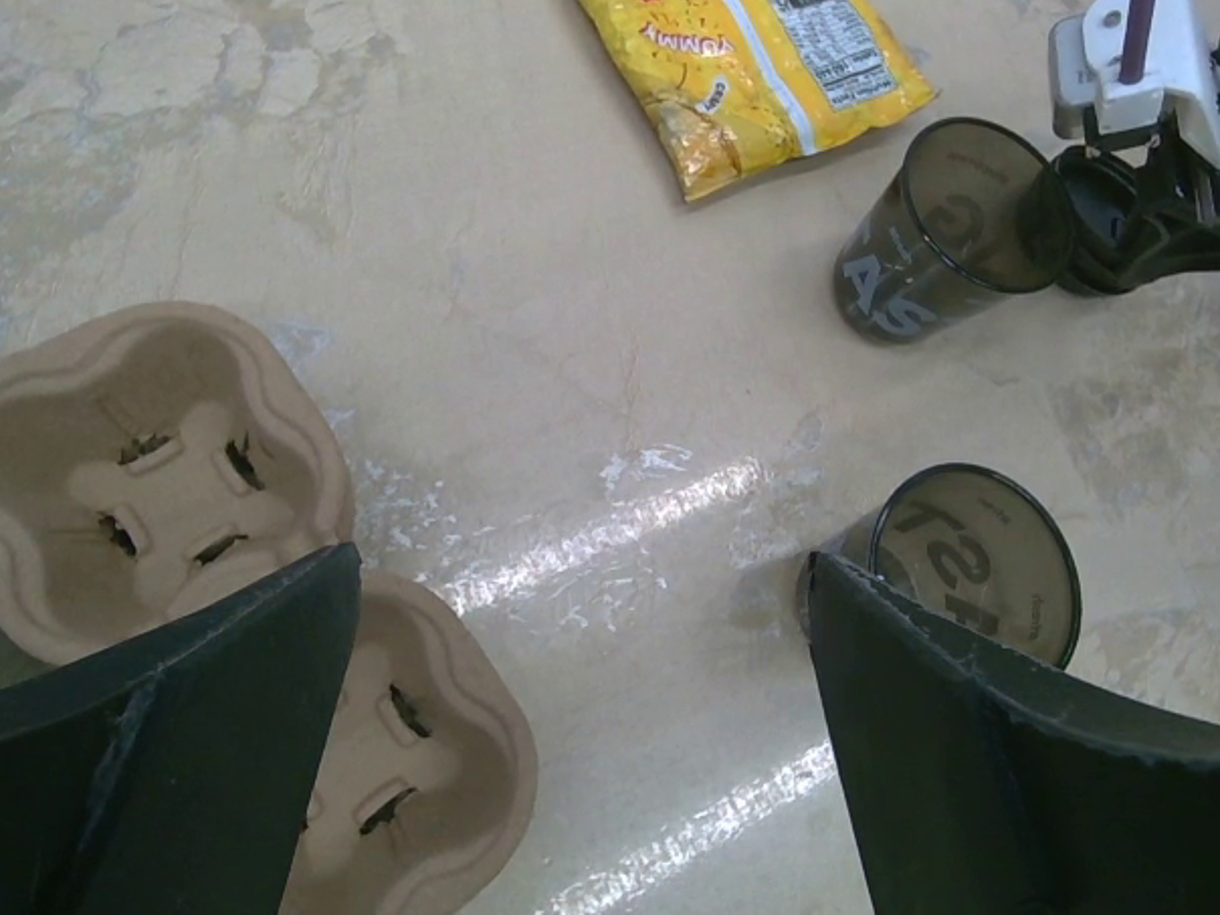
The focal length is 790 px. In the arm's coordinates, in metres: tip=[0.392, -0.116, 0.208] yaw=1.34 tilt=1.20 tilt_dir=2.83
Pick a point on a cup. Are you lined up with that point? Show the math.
Cup: at (970, 229)
Spot straight below the gripper: (497, 651)
Offset right in the image ≈ 0.225 m
Offset up in the image ≈ 0.210 m
Image right, in the arm's axes = (cos(yaw), sin(yaw)) = (cos(1.34), sin(1.34)) = (0.229, 0.973)
Image up, in the arm's axes = (-sin(yaw), cos(yaw)) = (-0.973, 0.229)
Move = offset right × image right + offset up × image up = 0.225 × (0.229, 0.973) + 0.210 × (-0.973, 0.229) = (-0.153, 0.267) m
New position = tip + move = (0.392, -0.116) + (-0.153, 0.267) = (0.239, 0.151) m
Length of the move = √((-0.153)² + 0.267²) = 0.308 m
Lined up (within 0.02 m)? 0.308 ≥ 0.02, so no
